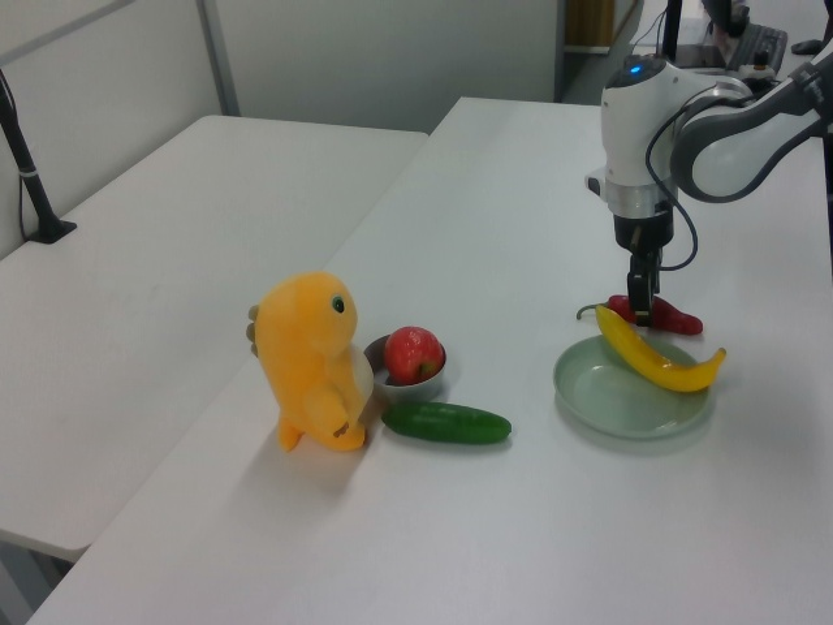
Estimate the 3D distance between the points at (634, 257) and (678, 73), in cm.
24.1
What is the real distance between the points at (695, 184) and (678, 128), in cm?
8.0
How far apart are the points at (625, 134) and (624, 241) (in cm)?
15.9
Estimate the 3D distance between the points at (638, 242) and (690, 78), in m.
0.214
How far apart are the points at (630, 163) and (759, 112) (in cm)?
17.0
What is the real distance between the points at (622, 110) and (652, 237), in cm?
18.2
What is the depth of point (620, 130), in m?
0.941
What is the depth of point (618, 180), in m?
0.984
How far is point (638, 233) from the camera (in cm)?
102.2
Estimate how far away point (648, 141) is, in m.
0.937
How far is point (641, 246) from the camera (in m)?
1.032
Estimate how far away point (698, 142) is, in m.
0.850
